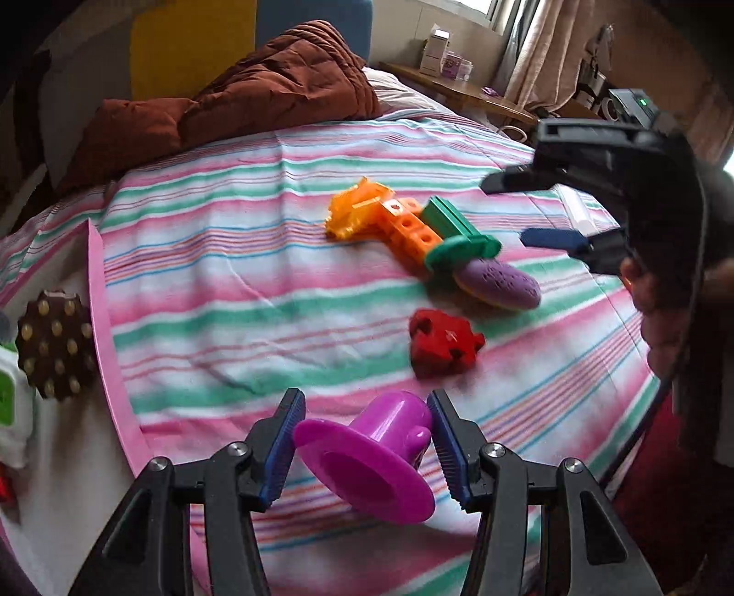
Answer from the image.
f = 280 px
Compute the depth of the bed at (230, 256) in camera coordinates. Answer in a sentence.
=> Along the camera's viewing axis, the bed at (230, 256) is 18 cm out.
Compute the depth of the spot at (537, 309) in camera coordinates. Answer in a sentence.
=> Along the camera's viewing axis, the spot at (537, 309) is 21 cm out.
Compute the depth of the spot at (242, 322) in camera coordinates. Answer in a sentence.
=> Along the camera's viewing axis, the spot at (242, 322) is 16 cm out.
